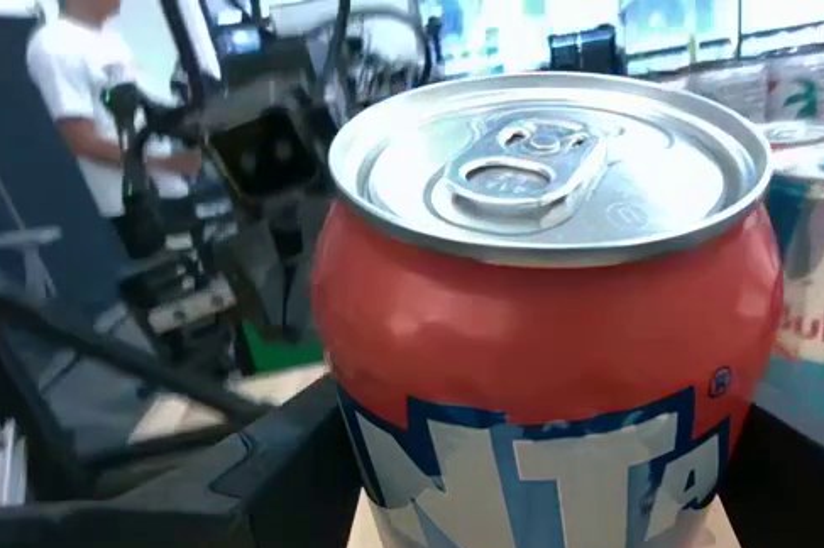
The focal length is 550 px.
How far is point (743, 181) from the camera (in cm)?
6.6
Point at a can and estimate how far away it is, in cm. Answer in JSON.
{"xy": [549, 340], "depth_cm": 5.9}
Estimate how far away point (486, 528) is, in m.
0.071
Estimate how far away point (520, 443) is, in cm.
6.3
